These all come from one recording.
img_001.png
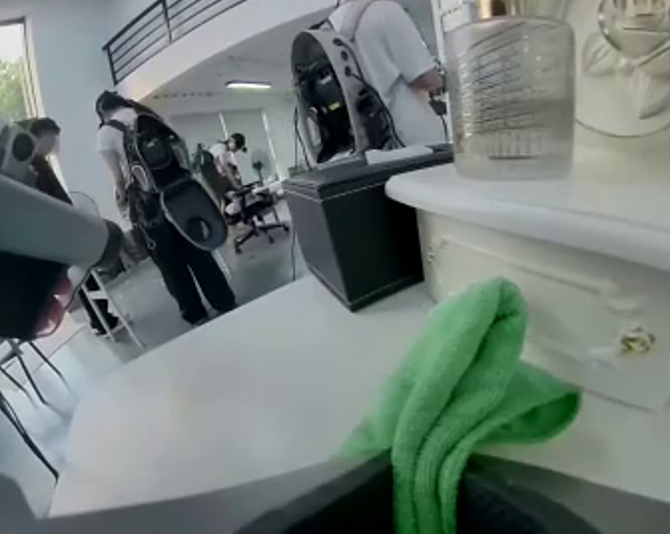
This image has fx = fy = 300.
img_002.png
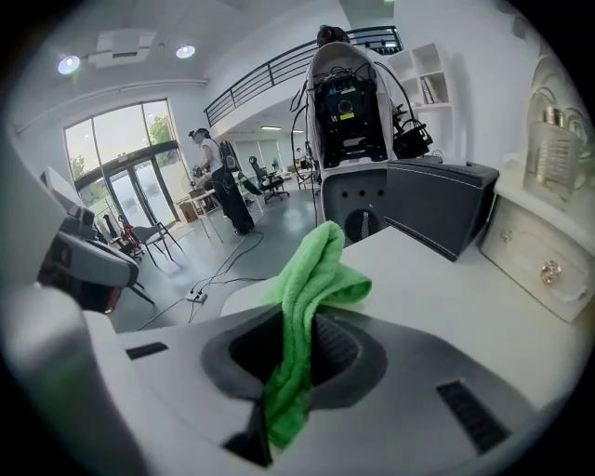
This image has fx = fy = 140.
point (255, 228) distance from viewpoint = 2.25 m
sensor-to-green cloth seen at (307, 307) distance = 0.09 m
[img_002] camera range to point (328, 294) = 0.09 m
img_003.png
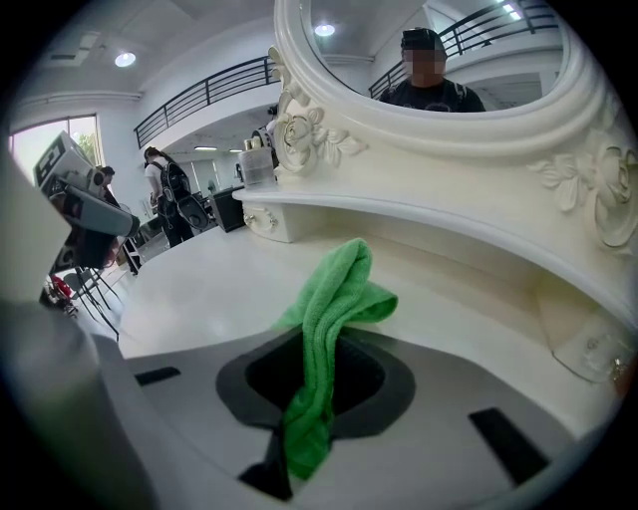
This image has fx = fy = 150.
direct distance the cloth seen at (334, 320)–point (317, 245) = 0.16 m
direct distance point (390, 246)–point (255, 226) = 0.25 m
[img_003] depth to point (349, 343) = 0.08 m
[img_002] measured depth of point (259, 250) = 1.68 m
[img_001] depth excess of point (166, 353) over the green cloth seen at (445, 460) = 0.19 m
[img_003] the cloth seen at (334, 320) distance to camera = 0.09 m
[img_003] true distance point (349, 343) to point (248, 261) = 0.20 m
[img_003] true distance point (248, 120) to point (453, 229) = 4.53 m
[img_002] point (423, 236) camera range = 0.14 m
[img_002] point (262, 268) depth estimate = 1.40 m
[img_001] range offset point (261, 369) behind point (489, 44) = 0.09 m
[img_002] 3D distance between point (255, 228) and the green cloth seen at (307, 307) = 2.27 m
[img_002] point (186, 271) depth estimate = 1.63 m
